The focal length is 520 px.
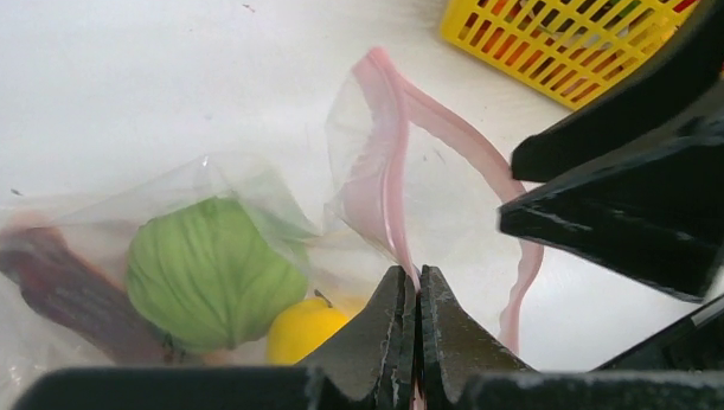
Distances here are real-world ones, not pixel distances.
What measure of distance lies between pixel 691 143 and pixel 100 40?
1.410 ft

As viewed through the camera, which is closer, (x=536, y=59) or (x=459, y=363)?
(x=459, y=363)

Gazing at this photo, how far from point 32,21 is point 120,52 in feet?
0.207

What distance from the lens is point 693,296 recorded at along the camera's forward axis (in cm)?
16.7

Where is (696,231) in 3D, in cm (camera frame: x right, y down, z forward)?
(11.5, 0.9, 16.0)

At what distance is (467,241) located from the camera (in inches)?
17.66

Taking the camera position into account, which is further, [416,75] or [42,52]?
[416,75]

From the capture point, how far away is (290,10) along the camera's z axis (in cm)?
49.0

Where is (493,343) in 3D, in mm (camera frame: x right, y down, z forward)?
(23, 24, 84)

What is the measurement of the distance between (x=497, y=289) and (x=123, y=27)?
382 millimetres

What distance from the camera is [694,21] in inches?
7.22

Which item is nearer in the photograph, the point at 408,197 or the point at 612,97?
the point at 612,97

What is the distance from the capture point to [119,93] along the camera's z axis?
16.23 inches

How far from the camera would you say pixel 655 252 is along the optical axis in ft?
0.568

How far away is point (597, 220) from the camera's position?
0.587ft

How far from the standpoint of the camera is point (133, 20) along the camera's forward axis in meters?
0.440

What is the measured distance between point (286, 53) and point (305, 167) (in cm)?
11.4
